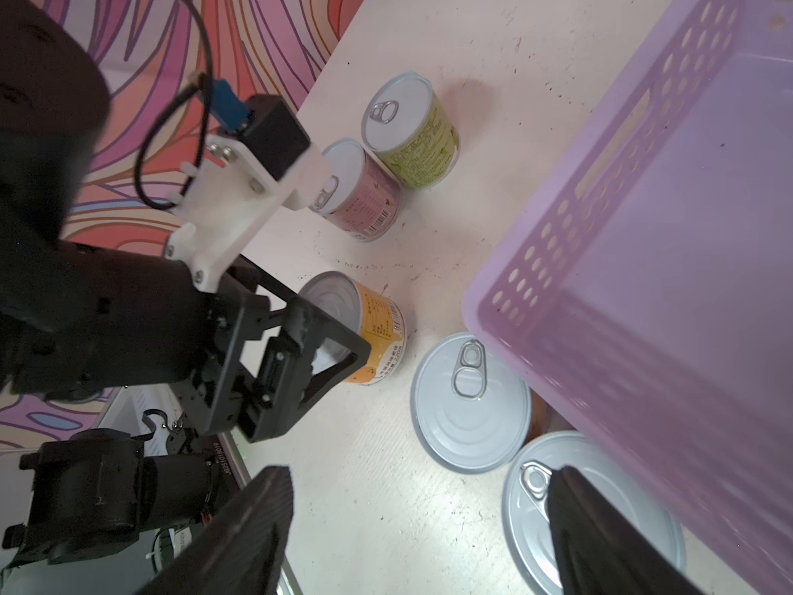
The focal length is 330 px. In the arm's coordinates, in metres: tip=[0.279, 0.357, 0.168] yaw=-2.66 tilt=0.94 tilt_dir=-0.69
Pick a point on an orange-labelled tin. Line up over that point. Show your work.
Orange-labelled tin: at (377, 330)
Going straight down, the gripper lands at: (517, 465)
Offset right in the image: about -0.099 m
Offset up in the image: about 0.083 m
Image right, in the arm's axes = (cos(yaw), sin(yaw)) = (cos(-2.66), sin(-2.66)) = (-0.886, -0.463)
Image up, in the arm's axes = (-sin(yaw), cos(yaw)) = (0.463, -0.886)
Move = offset right * image right + offset up * image up = -0.099 * (-0.886, -0.463) + 0.083 * (0.463, -0.886) = (0.126, -0.028) m
Goal = tip + move = (0.279, 0.357) + (0.126, -0.028) = (0.405, 0.329) m
Distance to move = sqrt(0.126^2 + (-0.028)^2) = 0.129 m
Lined up before moving (within 0.02 m)? 0.129 >= 0.02, so no
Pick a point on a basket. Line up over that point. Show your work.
Basket: at (609, 216)
Going straight down, the gripper lands at: (517, 465)
Offset right in the image: about 0.069 m
Offset up in the image: about 0.154 m
Image right, in the arm's axes = (cos(yaw), sin(yaw)) = (cos(-2.66), sin(-2.66)) = (-0.886, -0.463)
Image up, in the arm's axes = (-sin(yaw), cos(yaw)) = (0.463, -0.886)
Move = offset right * image right + offset up * image up = 0.069 * (-0.886, -0.463) + 0.154 * (0.463, -0.886) = (0.010, -0.168) m
Goal = tip + move = (0.279, 0.357) + (0.010, -0.168) = (0.289, 0.189) m
Distance to move = sqrt(0.010^2 + (-0.168)^2) = 0.168 m
Lined up before moving (within 0.02 m)? 0.168 >= 0.02, so no
